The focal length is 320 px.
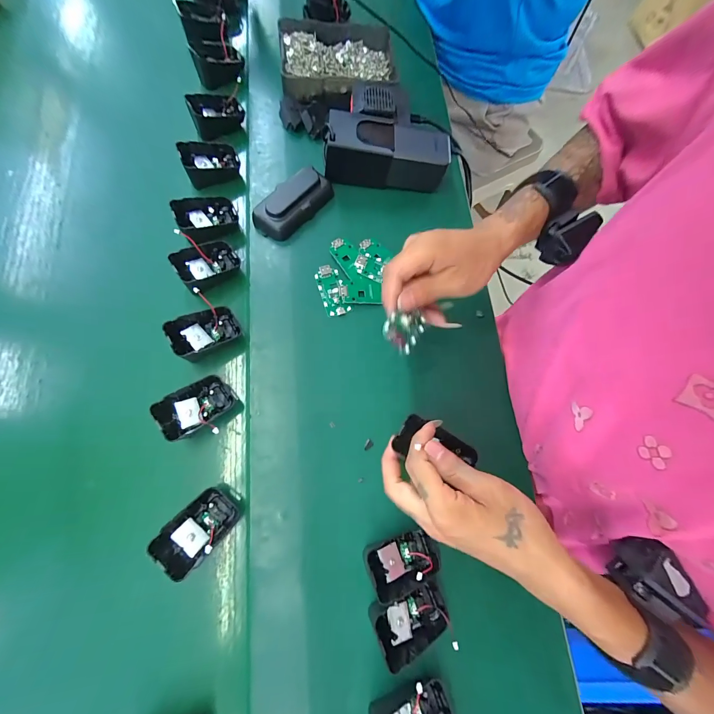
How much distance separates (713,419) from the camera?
174mm

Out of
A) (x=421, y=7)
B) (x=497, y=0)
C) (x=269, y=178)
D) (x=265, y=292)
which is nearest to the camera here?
(x=265, y=292)

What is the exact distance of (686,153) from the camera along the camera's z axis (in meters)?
0.201

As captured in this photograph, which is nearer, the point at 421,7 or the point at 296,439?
the point at 296,439

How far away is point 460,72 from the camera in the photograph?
57.4 cm

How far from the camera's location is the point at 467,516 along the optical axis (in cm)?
22.5

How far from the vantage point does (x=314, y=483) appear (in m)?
0.323

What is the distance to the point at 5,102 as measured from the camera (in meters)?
0.502

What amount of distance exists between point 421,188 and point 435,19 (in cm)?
36.7

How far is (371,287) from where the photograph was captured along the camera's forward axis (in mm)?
385

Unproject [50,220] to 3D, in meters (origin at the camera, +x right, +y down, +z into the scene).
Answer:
(-0.378, -0.168, 0.394)

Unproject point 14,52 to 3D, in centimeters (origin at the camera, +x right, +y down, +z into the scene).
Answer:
(-57.3, -50.8, 53.4)

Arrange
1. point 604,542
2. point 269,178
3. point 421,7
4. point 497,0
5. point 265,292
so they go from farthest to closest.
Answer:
point 421,7 → point 497,0 → point 269,178 → point 265,292 → point 604,542

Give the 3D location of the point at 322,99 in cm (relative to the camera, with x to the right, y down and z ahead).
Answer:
(-4.8, -35.9, 44.6)

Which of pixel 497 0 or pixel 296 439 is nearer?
pixel 296 439

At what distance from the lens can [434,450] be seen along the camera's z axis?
0.259 m

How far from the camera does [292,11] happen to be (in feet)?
1.576

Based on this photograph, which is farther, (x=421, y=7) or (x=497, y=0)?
(x=421, y=7)

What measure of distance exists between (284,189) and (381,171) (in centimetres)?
12.6

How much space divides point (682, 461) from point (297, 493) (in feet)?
0.959

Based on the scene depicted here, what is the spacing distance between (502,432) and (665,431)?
0.148 meters

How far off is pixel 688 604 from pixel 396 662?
22.3 cm

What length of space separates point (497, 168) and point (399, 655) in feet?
2.864
